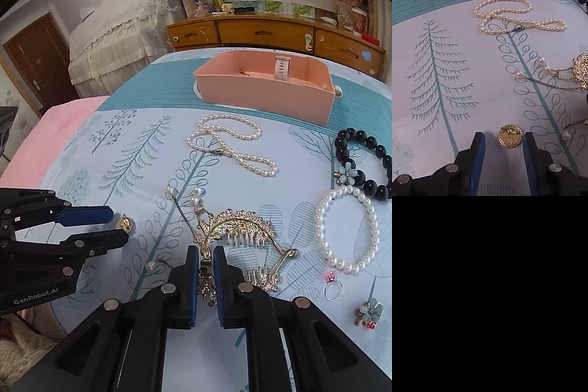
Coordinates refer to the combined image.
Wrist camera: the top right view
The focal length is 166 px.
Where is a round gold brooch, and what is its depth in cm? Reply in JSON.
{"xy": [510, 137], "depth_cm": 13.1}
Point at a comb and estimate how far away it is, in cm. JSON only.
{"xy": [585, 67], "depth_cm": 16.0}
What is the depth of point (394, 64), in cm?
15.1
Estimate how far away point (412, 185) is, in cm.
6.3
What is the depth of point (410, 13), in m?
0.183
